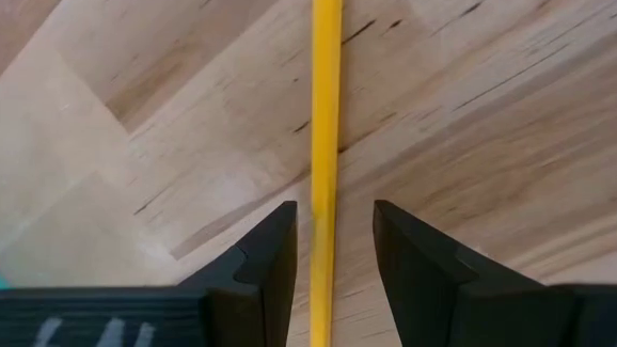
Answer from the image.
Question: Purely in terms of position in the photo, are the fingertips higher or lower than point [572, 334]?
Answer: Higher

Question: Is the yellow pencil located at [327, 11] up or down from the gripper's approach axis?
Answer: Up

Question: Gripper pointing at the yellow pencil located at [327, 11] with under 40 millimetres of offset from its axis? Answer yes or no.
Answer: No

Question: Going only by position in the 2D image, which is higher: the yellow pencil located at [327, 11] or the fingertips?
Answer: The yellow pencil located at [327, 11]

